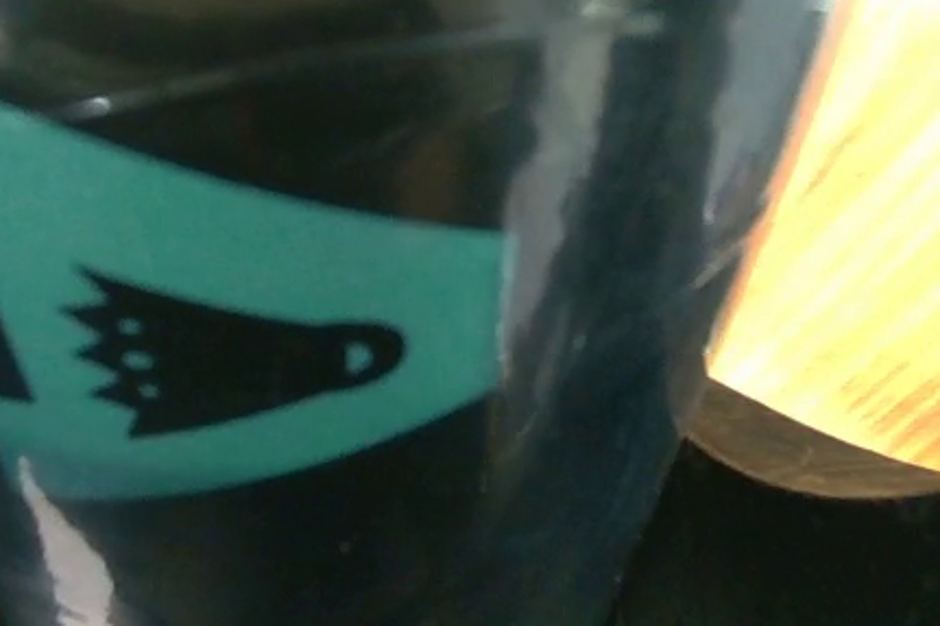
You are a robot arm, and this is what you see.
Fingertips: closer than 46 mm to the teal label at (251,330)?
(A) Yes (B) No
B
